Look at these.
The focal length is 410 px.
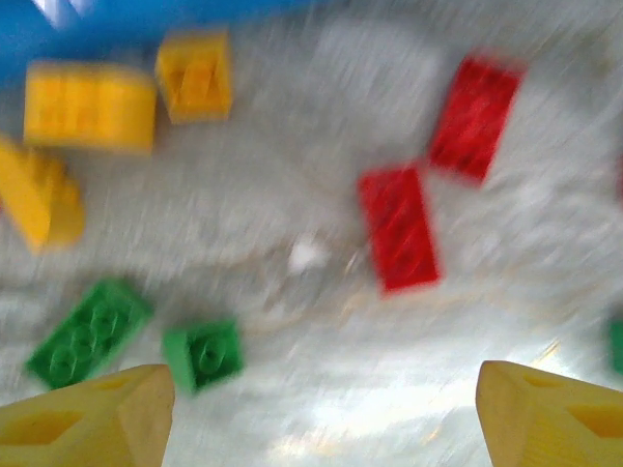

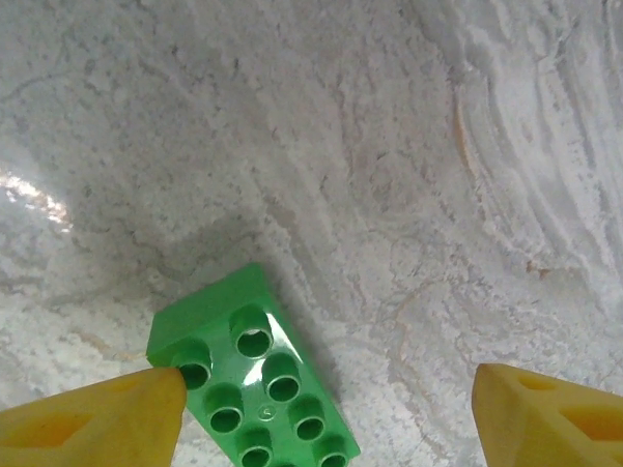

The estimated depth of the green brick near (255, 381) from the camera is 4.1in.
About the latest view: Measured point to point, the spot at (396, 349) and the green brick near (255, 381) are 2.1in apart.
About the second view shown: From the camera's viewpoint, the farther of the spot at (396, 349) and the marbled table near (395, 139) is the spot at (396, 349).
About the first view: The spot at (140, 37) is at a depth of 8.3in.
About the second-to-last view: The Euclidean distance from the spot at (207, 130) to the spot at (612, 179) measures 9.1in.
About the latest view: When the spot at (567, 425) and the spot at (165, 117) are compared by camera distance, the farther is the spot at (165, 117).
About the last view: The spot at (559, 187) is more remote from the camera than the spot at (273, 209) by 0.9in.
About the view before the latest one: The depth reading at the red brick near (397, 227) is 8.3in.
